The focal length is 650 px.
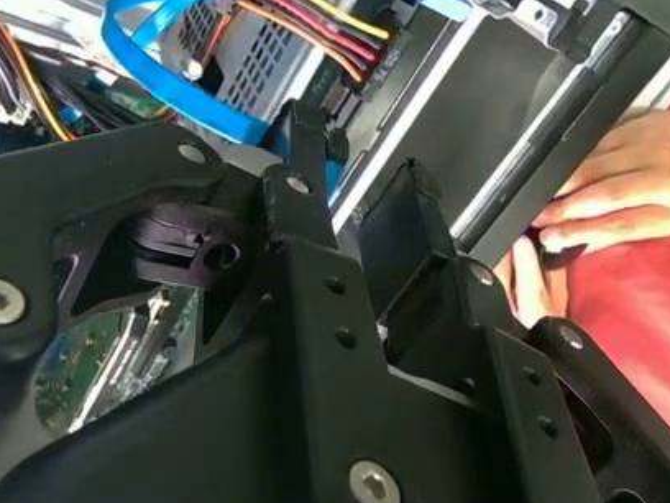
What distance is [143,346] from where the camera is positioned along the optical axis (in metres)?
0.365

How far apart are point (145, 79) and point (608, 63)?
151 mm

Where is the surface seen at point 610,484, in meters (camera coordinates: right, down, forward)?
(0.041, 0.035, 0.101)

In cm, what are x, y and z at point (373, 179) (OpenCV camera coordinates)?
(1.4, -2.7, 24.5)

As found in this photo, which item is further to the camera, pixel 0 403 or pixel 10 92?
pixel 10 92

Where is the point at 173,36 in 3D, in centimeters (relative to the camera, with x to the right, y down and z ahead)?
(-7.4, -9.8, 29.0)

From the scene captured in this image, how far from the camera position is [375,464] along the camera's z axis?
0.221ft

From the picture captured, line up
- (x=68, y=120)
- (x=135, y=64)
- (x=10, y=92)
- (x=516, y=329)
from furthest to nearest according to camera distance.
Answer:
(x=68, y=120) > (x=10, y=92) > (x=135, y=64) > (x=516, y=329)

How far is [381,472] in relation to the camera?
2.63 inches

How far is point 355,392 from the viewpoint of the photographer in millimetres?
75

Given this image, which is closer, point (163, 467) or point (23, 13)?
point (163, 467)

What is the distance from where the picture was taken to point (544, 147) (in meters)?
0.229

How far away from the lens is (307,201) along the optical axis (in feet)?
0.381

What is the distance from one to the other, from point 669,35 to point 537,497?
7.40 inches

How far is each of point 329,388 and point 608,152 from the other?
0.462 metres

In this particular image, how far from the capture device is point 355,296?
0.090 metres

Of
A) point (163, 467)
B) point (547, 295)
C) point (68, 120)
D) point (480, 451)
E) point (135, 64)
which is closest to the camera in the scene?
point (163, 467)

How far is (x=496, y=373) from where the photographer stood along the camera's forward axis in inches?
3.60

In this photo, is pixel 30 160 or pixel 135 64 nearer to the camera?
pixel 30 160

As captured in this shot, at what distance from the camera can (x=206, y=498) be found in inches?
2.50
